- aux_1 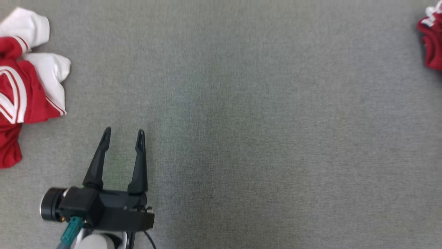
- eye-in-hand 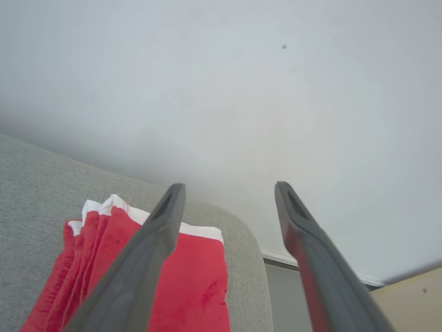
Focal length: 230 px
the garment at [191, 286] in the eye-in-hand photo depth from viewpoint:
19.6 centimetres
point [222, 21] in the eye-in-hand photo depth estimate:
28.3 centimetres
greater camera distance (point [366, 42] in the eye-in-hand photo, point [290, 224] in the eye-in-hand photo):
Point [366, 42] in the eye-in-hand photo
